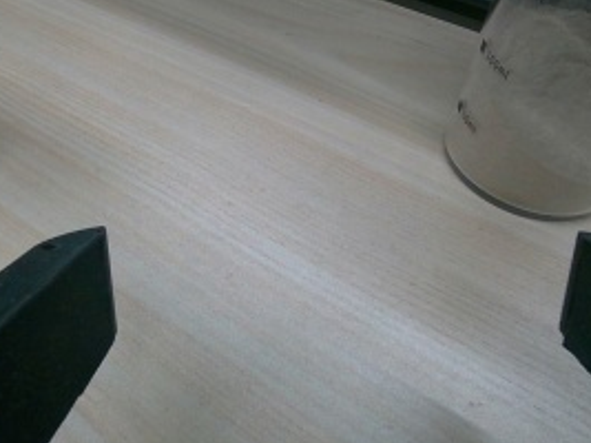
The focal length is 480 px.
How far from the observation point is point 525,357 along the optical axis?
0.124m

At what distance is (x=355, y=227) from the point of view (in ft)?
0.485

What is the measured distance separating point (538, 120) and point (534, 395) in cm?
7.2

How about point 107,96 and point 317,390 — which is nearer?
point 317,390

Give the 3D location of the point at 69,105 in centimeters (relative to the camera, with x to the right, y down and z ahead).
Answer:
(-8.4, -4.3, 17.6)

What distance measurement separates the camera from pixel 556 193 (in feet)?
0.473

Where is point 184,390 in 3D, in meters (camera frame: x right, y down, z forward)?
(-0.026, 0.040, 0.114)

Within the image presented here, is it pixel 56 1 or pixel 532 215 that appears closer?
pixel 532 215

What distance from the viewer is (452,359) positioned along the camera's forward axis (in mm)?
123

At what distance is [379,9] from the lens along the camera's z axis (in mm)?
233

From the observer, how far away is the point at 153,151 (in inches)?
6.43

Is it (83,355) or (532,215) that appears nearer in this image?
(83,355)

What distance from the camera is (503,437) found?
11.2 cm

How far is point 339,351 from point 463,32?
0.172m

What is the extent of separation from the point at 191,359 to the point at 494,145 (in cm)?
10.6

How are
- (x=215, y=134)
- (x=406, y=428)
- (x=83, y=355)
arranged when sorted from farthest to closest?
(x=215, y=134)
(x=406, y=428)
(x=83, y=355)

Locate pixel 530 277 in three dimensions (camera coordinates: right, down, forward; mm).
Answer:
(68, 16, 140)

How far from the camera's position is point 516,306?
0.438 feet

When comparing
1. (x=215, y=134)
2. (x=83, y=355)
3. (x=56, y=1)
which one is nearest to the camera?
(x=83, y=355)

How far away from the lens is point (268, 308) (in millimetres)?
129

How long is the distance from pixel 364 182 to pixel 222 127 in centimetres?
5.5

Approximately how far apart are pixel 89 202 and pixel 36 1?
137mm
